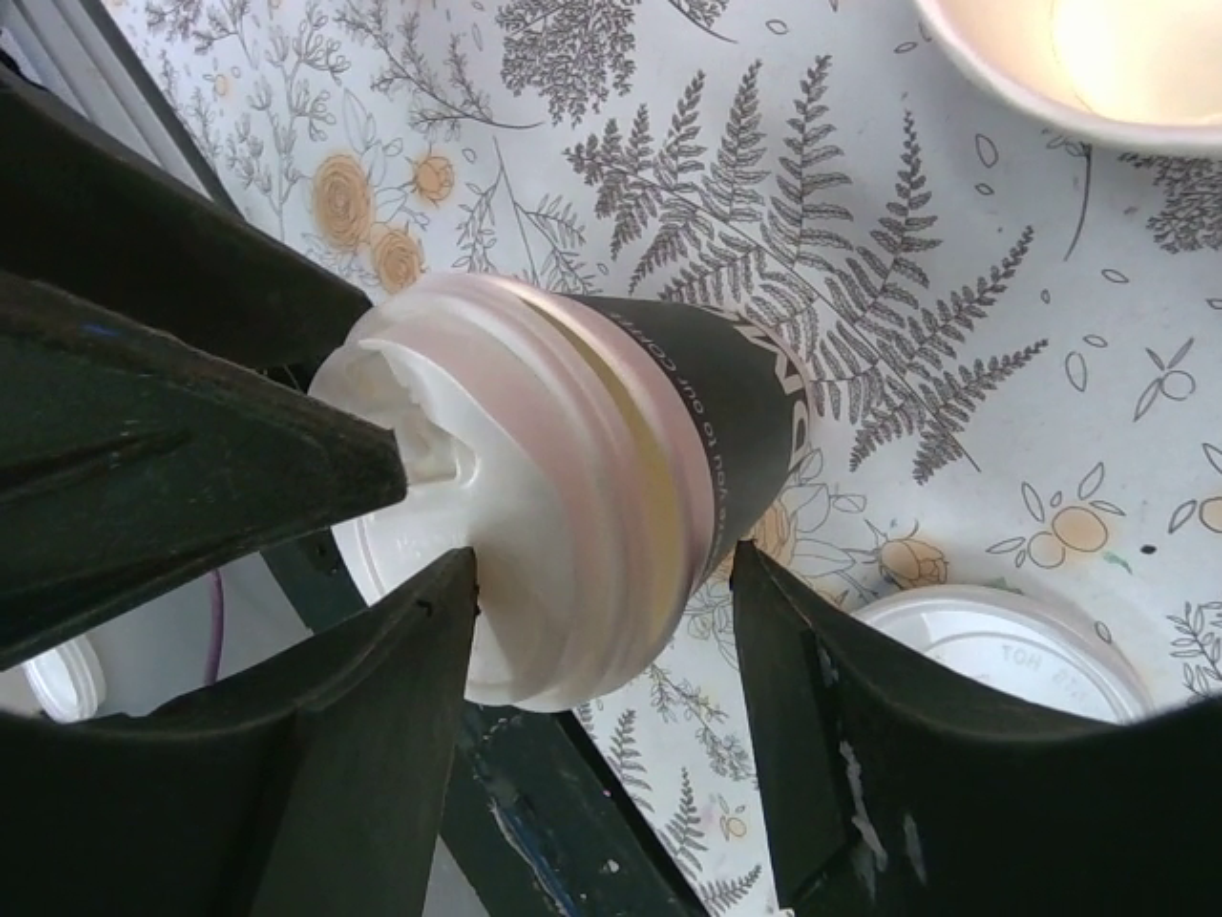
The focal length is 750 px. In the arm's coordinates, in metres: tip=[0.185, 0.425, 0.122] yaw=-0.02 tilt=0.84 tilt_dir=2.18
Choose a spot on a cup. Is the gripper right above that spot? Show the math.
Cup: at (1117, 71)
Where the gripper would land: (604, 563)
Error right in the picture ~ 0.073 m
Error up in the picture ~ 0.100 m
Picture right, in the arm's axes = (cos(yaw), sin(yaw)) = (cos(-0.02), sin(-0.02)) = (1.000, -0.020)
Picture up, in the arm's axes = (-sin(yaw), cos(yaw)) = (0.020, 1.000)
Move = error right * picture right + error up * picture up = 0.073 * (1.000, -0.020) + 0.100 * (0.020, 1.000) = (0.075, 0.099) m
Goal = tip + move = (0.185, 0.425) + (0.075, 0.099) = (0.260, 0.524) m
Distance to move = sqrt(0.075**2 + 0.099**2) = 0.124 m
Lined up (within 0.02 m)? 0.124 >= 0.02, so no
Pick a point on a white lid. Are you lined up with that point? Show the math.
White lid: at (999, 639)
Where the gripper would land: (604, 563)
Error right in the picture ~ 0.064 m
Error up in the picture ~ -0.037 m
Picture right, in the arm's axes = (cos(yaw), sin(yaw)) = (cos(-0.02), sin(-0.02)) = (1.000, -0.020)
Picture up, in the arm's axes = (-sin(yaw), cos(yaw)) = (0.020, 1.000)
Move = error right * picture right + error up * picture up = 0.064 * (1.000, -0.020) + (-0.037) * (0.020, 1.000) = (0.063, -0.038) m
Goal = tip + move = (0.185, 0.425) + (0.063, -0.038) = (0.248, 0.387) m
Distance to move = sqrt(0.063**2 + (-0.038)**2) = 0.074 m
Lined up (within 0.02 m)? 0.074 >= 0.02, so no
